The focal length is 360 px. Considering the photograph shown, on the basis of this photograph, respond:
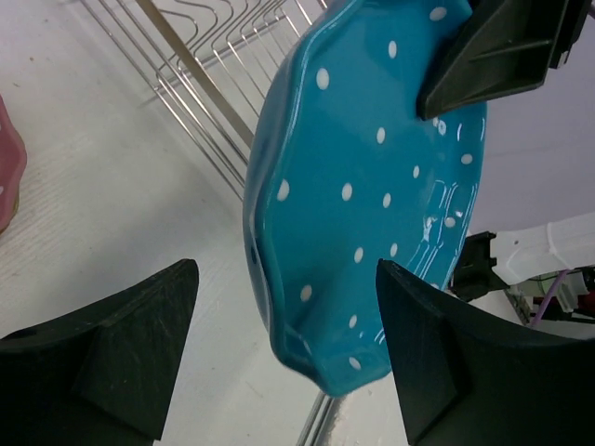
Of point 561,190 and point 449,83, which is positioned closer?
point 449,83

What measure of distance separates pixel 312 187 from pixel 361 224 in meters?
0.042

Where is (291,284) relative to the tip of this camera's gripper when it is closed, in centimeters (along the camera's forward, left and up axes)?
(0.0, -0.2, -0.7)

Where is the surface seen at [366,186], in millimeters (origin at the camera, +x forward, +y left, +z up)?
(172, -32, 20)

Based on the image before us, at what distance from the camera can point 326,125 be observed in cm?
14.2

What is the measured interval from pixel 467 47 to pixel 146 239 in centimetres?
29.4

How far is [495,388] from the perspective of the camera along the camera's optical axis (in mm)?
61

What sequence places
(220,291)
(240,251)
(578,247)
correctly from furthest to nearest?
1. (578,247)
2. (240,251)
3. (220,291)

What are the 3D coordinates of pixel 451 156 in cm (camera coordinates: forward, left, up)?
(22.3, -9.4, 4.4)

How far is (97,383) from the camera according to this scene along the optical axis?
0.076m

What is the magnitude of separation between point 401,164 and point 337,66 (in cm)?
7.0

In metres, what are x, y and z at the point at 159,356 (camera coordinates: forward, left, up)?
(0.109, 0.042, -0.039)

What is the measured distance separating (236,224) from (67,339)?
0.348 metres

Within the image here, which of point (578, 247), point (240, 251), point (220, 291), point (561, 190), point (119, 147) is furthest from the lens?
point (561, 190)

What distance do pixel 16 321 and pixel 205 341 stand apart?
0.156 meters

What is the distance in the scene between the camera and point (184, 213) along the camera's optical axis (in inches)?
14.63

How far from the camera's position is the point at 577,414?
4.7cm

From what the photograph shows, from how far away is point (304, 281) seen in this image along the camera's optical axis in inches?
6.09

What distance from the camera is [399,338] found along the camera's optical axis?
11.6 cm

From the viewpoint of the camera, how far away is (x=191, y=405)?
1.097 ft

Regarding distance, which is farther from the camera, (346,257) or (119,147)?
(119,147)

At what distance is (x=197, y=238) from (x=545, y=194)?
2.378 feet

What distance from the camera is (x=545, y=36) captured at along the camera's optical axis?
0.187 meters

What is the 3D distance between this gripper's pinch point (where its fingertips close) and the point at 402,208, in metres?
0.085

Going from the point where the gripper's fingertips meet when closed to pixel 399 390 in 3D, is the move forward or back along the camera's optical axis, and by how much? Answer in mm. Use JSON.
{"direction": "back", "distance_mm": 32}

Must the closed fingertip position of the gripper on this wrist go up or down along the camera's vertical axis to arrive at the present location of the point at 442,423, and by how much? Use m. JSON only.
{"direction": "down", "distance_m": 0.029}

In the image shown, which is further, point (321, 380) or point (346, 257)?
point (346, 257)
